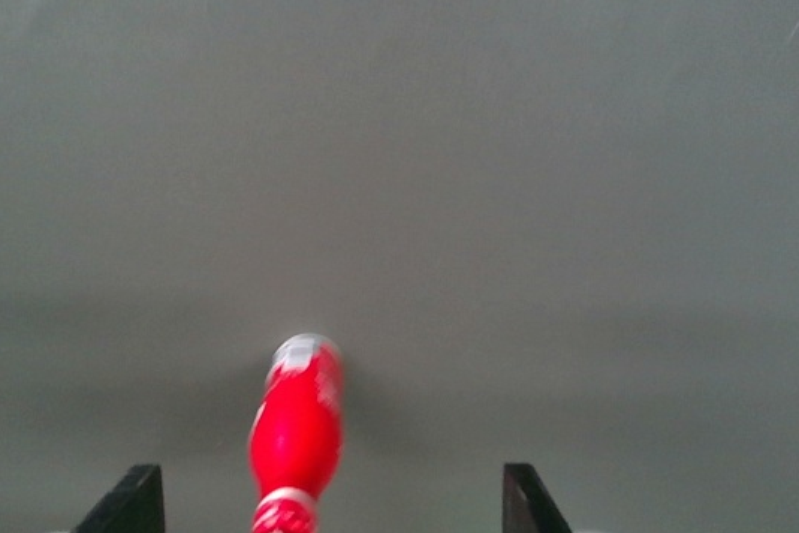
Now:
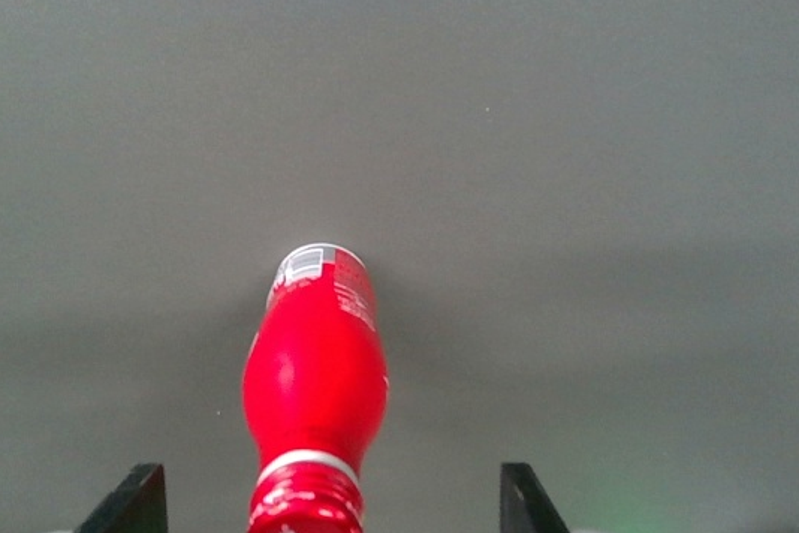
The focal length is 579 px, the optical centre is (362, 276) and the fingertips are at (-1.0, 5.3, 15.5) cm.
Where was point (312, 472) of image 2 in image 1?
[292, 502]
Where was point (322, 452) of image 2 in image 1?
[299, 491]
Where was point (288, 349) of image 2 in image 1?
[280, 424]
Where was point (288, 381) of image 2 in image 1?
[281, 443]
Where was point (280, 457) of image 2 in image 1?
[273, 492]
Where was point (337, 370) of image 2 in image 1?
[309, 441]
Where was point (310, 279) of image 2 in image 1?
[298, 369]
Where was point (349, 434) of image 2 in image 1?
[313, 482]
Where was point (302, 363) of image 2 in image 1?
[291, 431]
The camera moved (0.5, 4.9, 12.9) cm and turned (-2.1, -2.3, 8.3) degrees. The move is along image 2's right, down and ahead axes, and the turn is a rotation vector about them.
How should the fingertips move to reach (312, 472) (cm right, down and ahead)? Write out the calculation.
Same point in image 1: (292, 502)
Lens distortion: small
Corrected for the turn = (292, 502) rotated by (2.1, 2.3, -8.3) degrees = (347, 483)
Parallax in x = 347 - 312 = 35 px
Pixels from centre = 347 - 362 = -15 px
Depth = (focal length * move right - pixels from centre * move ahead) / parallax = (579 * 0.5 - (-15) * 12.9) / 35 = (289.5 - (-193.5)) / 35 = 483 / 35 = 13.8 cm
Right of the camera = (x - centre x) * depth / focal length = (312 - 362) * 13.8 / 579 = -1.2 cm
Down from the camera = (y - centre y) * depth / focal length = (472 - 276) * 13.8 / 579 = 4.7 cm
From the fingertips = (right, down, depth) - fingertips = (-1.2, 4.7, 13.8) - (-1.0, 5.3, 15.5) = (-0.2, -0.6, -1.7) cm
Between the fingers? yes
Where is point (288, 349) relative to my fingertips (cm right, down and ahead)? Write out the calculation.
Same point in image 1: (280, 424)
Lens distortion: small
Corrected for the turn = (280, 424) rotated by (2.1, 2.3, -8.3) degrees = (324, 410)
Parallax in y = 410 - 349 = 61 px
Pixels from centre = 410 - 276 = 134 px
Depth = (focal length * move down - pixels from centre * move ahead) / parallax = (579 * 4.9 - 134 * 12.9) / 61 = (2837.1 - 1728.6) / 61 = 1108.5 / 61 = 18.2 cm
Right of the camera = (x - centre x) * depth / focal length = (288 - 362) * 18.2 / 579 = -2.3 cm
Down from the camera = (y - centre y) * depth / focal length = (349 - 276) * 18.2 / 579 = 2.3 cm
From the fingertips = (right, down, depth) - fingertips = (-2.3, 2.3, 18.2) - (-1.0, 5.3, 15.5) = (-1.3, -3.0, 2.7) cm
Between the fingers? no
